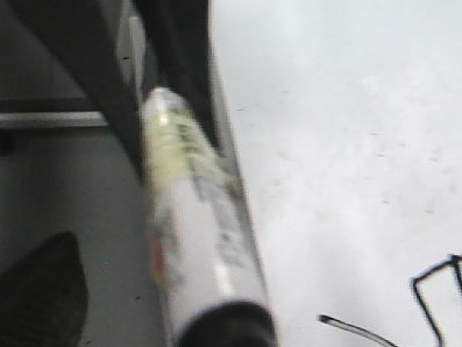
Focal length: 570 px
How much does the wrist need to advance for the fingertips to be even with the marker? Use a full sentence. Looking down the gripper's axis, the fingertips are behind the marker by 0.5 inches.
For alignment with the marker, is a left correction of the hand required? yes
